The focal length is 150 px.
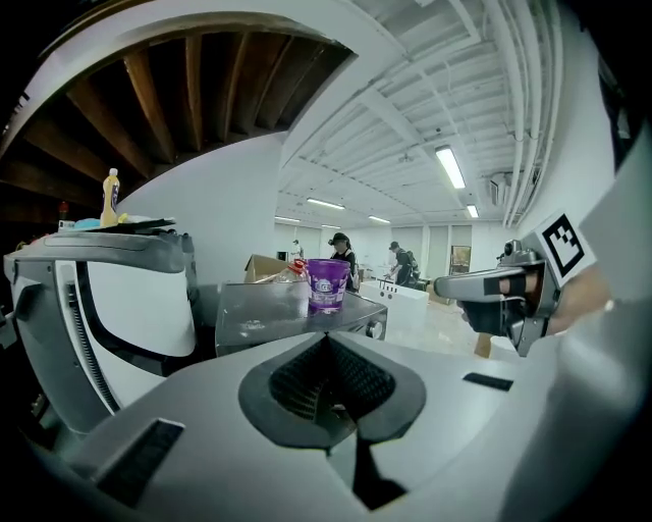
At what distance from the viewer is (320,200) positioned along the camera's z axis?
4.409 metres

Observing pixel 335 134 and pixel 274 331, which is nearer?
pixel 274 331

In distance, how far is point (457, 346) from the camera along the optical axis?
1818 millimetres

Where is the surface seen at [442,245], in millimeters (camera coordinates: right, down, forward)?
(4168, -470, 4671)

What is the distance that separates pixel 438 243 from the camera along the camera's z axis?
4.759 metres

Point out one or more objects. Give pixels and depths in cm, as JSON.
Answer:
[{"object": "round knob", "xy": [376, 329], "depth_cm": 50.3}]

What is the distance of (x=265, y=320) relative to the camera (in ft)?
1.314

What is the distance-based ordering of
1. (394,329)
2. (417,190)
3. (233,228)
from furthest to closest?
(417,190)
(394,329)
(233,228)

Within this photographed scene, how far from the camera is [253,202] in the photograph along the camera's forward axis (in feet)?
4.974

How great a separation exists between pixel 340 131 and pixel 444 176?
1.828m

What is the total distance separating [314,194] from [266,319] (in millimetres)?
4247

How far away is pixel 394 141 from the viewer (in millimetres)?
1788

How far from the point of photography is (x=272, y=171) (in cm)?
162.0

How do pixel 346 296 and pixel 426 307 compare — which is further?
pixel 426 307

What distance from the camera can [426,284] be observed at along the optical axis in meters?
4.197

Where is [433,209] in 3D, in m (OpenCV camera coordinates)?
(3.329, -1.508, 4.039)

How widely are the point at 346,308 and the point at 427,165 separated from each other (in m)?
2.915

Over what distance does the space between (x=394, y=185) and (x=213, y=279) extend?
3.740 m
